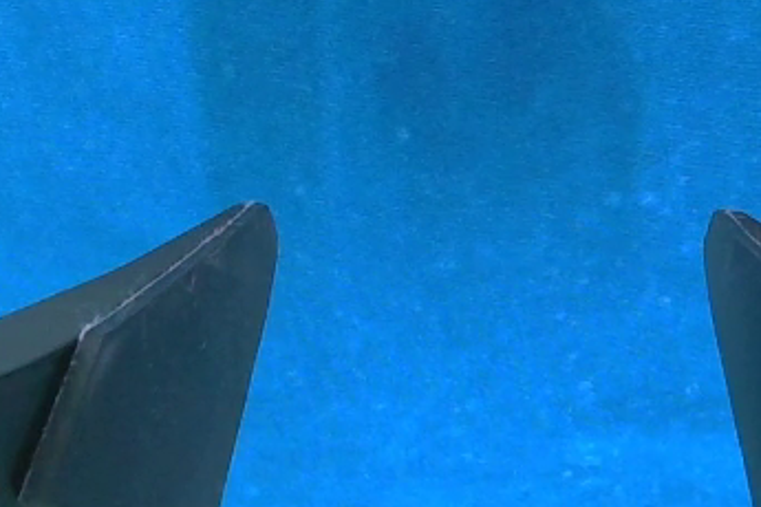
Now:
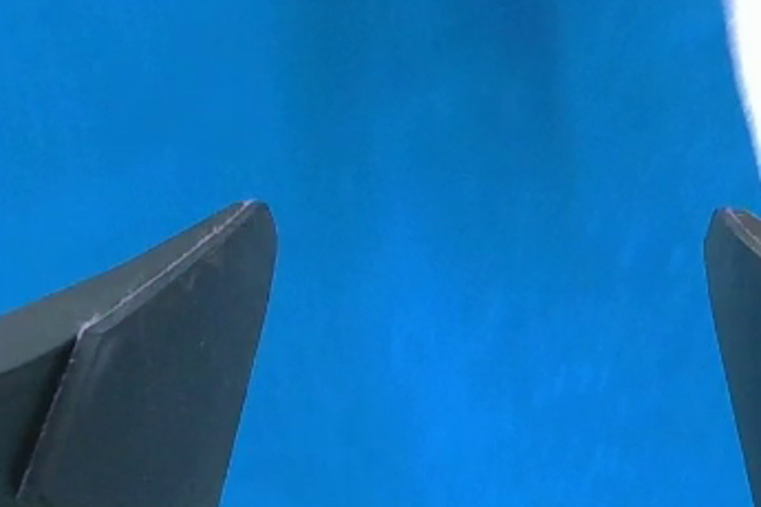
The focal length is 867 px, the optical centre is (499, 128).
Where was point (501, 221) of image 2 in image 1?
out of view
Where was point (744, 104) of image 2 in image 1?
out of view
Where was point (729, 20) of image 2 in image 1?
out of view
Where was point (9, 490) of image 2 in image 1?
on the gripper
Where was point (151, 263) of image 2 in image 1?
on the gripper
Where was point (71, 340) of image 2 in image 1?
on the gripper
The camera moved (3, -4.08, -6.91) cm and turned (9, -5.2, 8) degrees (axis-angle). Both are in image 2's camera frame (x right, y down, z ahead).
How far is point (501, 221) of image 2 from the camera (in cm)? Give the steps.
In image 1: out of view, so can't triangulate
Depth ≈ 24.9 cm
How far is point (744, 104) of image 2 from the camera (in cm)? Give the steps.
In image 1: out of view, so can't triangulate
Depth ≈ 24.0 cm
